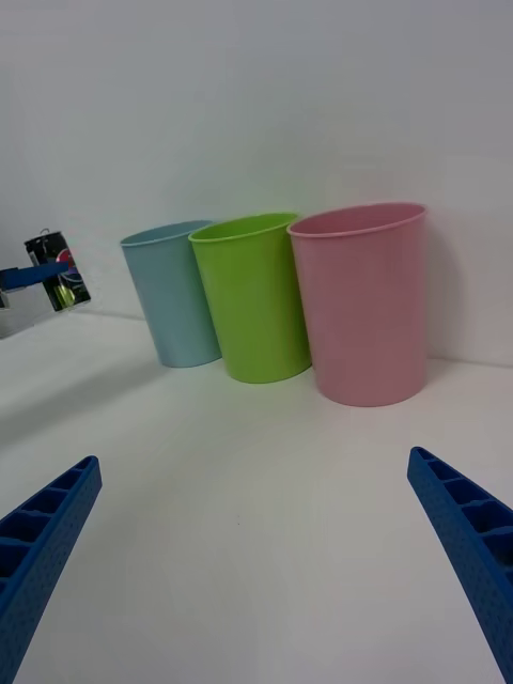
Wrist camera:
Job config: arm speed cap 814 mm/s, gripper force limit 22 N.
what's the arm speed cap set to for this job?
The arm speed cap is 814 mm/s.
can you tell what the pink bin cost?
No, the photo gives no way to tell what the pink bin cost.
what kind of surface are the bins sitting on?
They're on a plain, smooth white surface.
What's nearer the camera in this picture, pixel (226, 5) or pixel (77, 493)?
pixel (77, 493)
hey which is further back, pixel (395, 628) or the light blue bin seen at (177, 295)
the light blue bin seen at (177, 295)
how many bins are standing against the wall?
three bins
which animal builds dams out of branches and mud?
Beavers build dams out of branches and mud.
